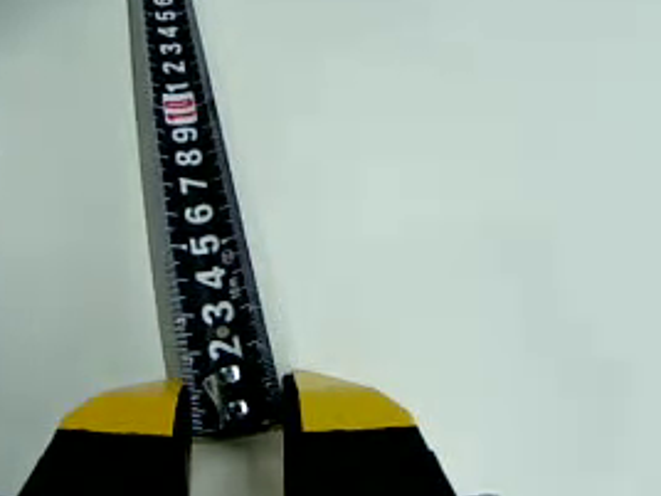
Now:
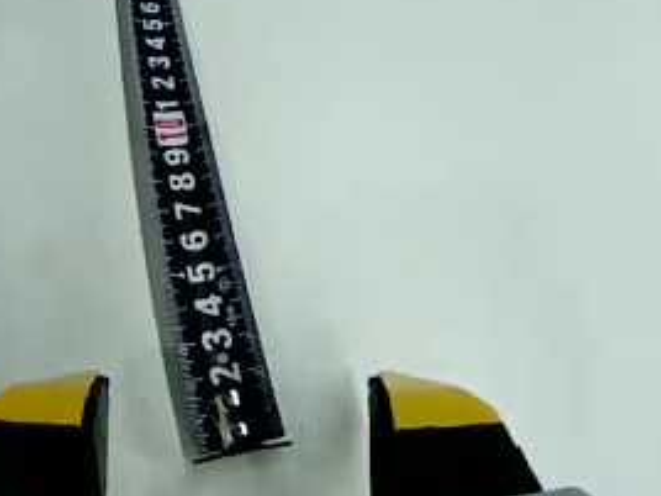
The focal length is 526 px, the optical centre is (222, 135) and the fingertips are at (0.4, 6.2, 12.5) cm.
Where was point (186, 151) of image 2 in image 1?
[201, 173]
